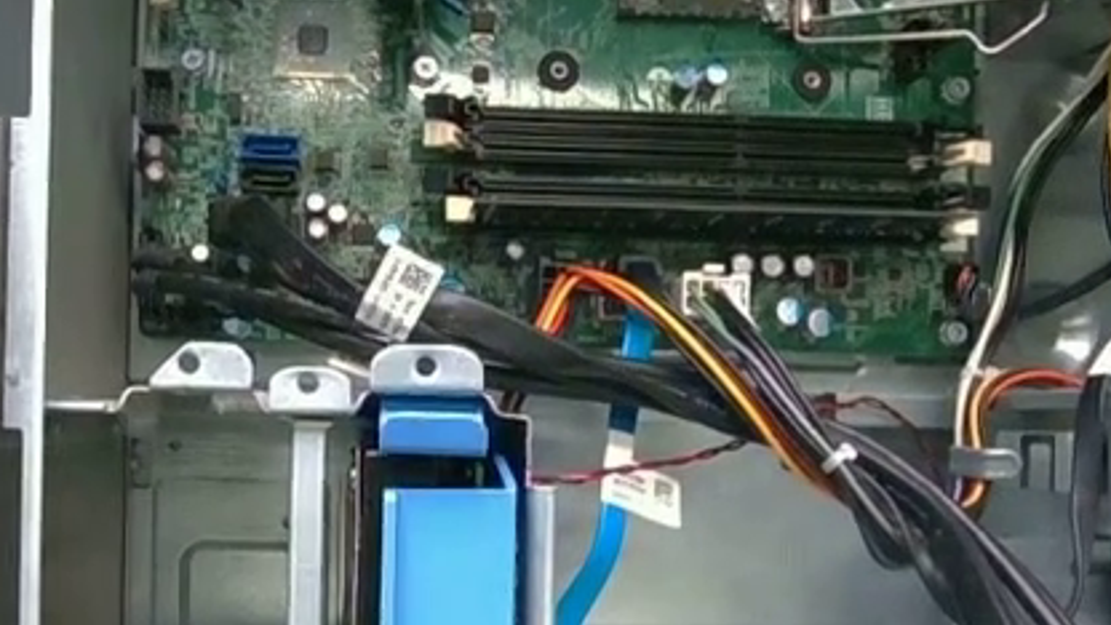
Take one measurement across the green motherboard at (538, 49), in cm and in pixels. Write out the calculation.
Real size ~ 24.1 cm
Endpoints: (146, 41), (974, 59)
Apparent size = sqrt((974 - 146)**2 + (59 - 41)**2) = 828 px
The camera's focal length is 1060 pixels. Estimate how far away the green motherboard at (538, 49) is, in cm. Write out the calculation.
Distance = focal length * real size / apparent size = 1060 * 24.1 / 828 = 30.9 cm
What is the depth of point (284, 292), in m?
0.251
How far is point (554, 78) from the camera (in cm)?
30.6
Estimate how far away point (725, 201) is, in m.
0.299
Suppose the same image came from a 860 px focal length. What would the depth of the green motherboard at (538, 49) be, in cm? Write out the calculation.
Distance = focal length * real size / apparent size = 860 * 24.1 / 828 = 25.0 cm
